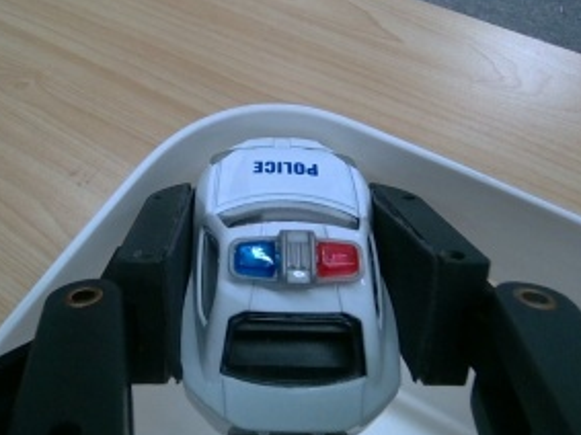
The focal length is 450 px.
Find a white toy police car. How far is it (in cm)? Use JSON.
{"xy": [292, 345], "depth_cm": 8.2}
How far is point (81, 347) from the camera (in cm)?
5.9
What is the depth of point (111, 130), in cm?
28.2
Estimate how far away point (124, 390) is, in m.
0.053
